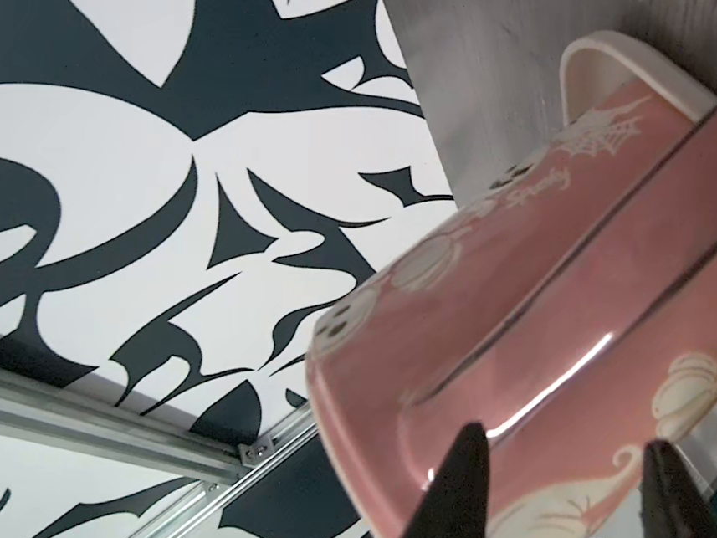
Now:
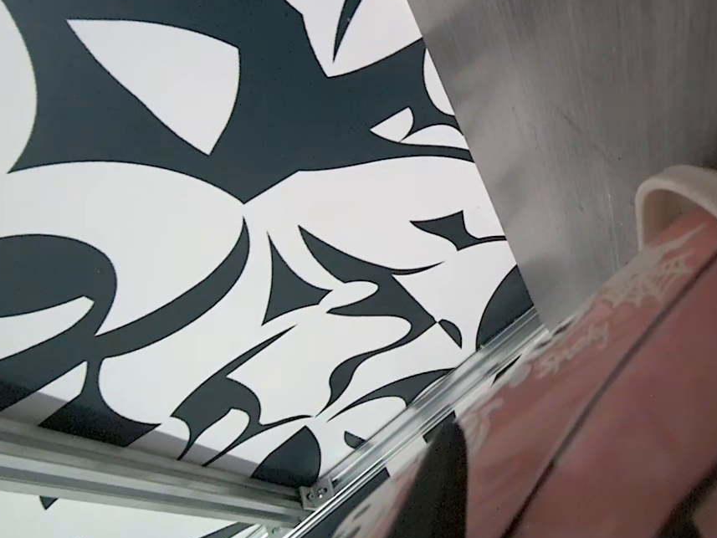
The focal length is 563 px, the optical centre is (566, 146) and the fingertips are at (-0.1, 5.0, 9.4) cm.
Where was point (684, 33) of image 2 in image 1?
out of view
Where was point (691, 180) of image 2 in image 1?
[612, 41]
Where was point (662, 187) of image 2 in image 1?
[584, 47]
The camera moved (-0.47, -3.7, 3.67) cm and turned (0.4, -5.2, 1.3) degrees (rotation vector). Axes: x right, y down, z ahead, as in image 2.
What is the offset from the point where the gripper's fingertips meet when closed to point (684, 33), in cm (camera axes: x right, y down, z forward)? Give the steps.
In image 1: out of view, so can't triangulate
Depth by eye ≈ 12.3 cm
Right of the camera ≈ 2.6 cm
Down from the camera ≈ -2.3 cm
From the fingertips = (right, down, depth) − fingertips = (2.6, -2.3, 12.3) − (-0.1, 5.0, 9.4) = (2.7, -7.3, 2.9) cm
Is that point where the fingertips would close? no
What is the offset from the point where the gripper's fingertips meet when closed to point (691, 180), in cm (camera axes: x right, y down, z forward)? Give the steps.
In image 1: (612, 41)
Lens distortion: small, but non-square pixels can throw off triangulation
Depth by eye ≈ 12.8 cm
Right of the camera = (x − centre x) × depth / focal length = (691 − 566) × 12.8 / 563 = 2.8 cm
Down from the camera = (y − centre y) × depth / focal length = (180 − 146) × 12.8 / 563 = 0.8 cm
From the fingertips = (right, down, depth) − fingertips = (2.8, 0.8, 12.8) − (-0.1, 5.0, 9.4) = (2.9, -4.2, 3.4) cm
Is that point where the fingertips would close? no
